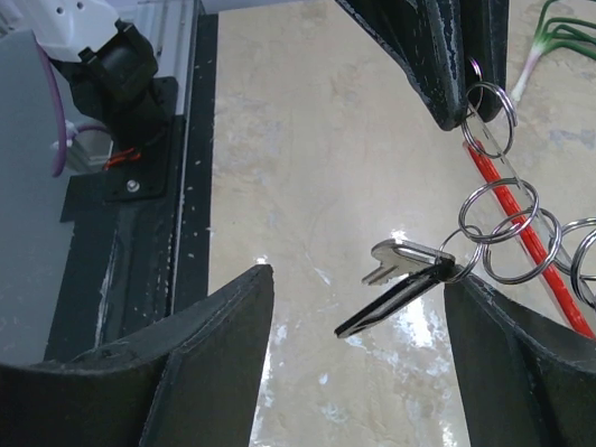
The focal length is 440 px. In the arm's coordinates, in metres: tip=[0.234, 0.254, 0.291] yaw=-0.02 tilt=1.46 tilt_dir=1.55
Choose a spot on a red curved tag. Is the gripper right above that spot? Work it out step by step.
Red curved tag: pixel (532, 248)
Spot straight below the gripper: (368, 415)
Error right in the picture ≈ 0.068 m
Error up in the picture ≈ 0.018 m
Picture right, in the arm's axes = (cos(yaw), sin(yaw)) = (cos(-0.02), sin(-0.02)) = (1.000, -0.020)
Picture up, in the arm's axes = (-sin(yaw), cos(yaw)) = (0.020, 1.000)
Move = error right × picture right + error up × picture up = 0.068 × (1.000, -0.020) + 0.018 × (0.020, 1.000) = (0.068, 0.017) m
Target = tip + move = (0.234, 0.254) + (0.068, 0.017) = (0.302, 0.271) m
Length of the move = √(0.068² + 0.017²) = 0.070 m
Lined up (within 0.02 m)? 0.070 ≥ 0.02, so no
